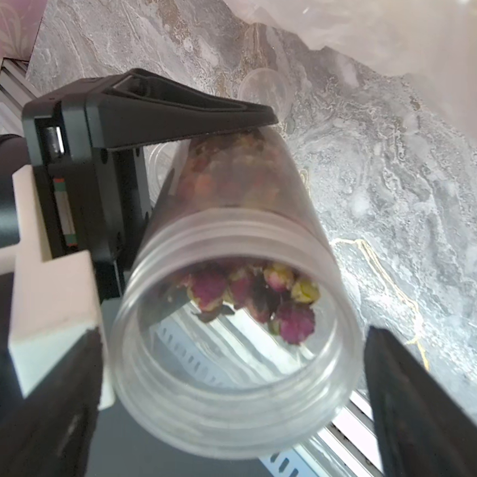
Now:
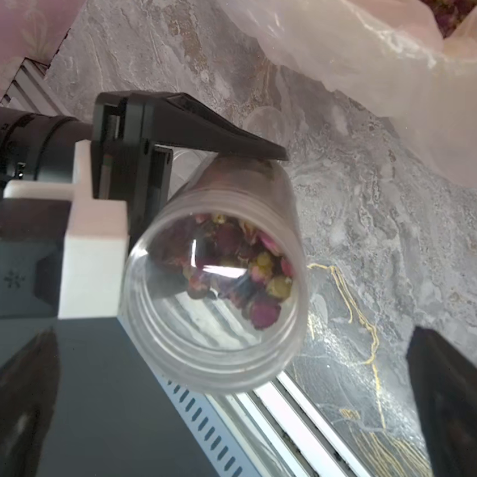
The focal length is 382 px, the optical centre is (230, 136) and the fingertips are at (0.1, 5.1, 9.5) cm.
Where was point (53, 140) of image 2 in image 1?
out of view
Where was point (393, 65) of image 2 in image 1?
[395, 5]
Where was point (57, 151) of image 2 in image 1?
out of view
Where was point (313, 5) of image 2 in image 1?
out of view
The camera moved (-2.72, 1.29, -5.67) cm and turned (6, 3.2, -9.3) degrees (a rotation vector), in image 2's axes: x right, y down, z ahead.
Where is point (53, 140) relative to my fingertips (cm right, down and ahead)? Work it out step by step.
Match in image 1: out of view, so can't triangulate
Depth ≈ 21.6 cm
Right of the camera = (x − centre x) × depth ÷ focal length = (53 − 230) × 21.6 ÷ 382 = -10.0 cm
Down from the camera = (y − centre y) × depth ÷ focal length = (140 − 136) × 21.6 ÷ 382 = 0.2 cm
Offset = (right, down, depth) − fingertips = (-10.0, 0.2, 21.6) − (0.1, 5.1, 9.5) = (-10.1, -4.9, 12.1) cm
Is that point where the fingertips would close? no
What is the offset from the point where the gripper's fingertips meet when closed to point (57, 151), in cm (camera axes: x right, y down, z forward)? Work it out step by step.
Match in image 1: out of view, so can't triangulate
Depth ≈ 21.3 cm
Right of the camera = (x − centre x) × depth ÷ focal length = (57 − 230) × 21.3 ÷ 382 = -9.6 cm
Down from the camera = (y − centre y) × depth ÷ focal length = (151 − 136) × 21.3 ÷ 382 = 0.8 cm
Offset = (right, down, depth) − fingertips = (-9.6, 0.8, 21.3) − (0.1, 5.1, 9.5) = (-9.7, -4.3, 11.8) cm
Is that point where the fingertips would close? no
